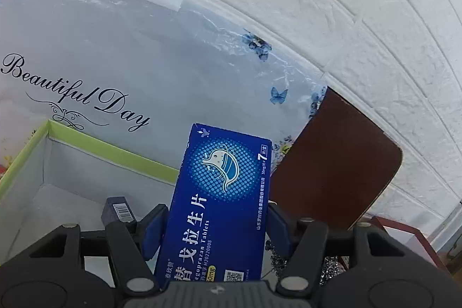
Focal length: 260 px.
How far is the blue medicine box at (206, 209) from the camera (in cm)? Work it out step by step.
Real span ≈ 5.2 cm
Opposite edges: (171, 202), (265, 223)
Span in pixels = √((265 − 171)² + (223 − 202)²) = 96 px
Depth = focal length × real span / span in pixels = 260 × 5.2 / 96 = 14.1 cm
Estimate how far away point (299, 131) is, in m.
0.277
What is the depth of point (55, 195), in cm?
25.6
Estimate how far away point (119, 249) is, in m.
0.077
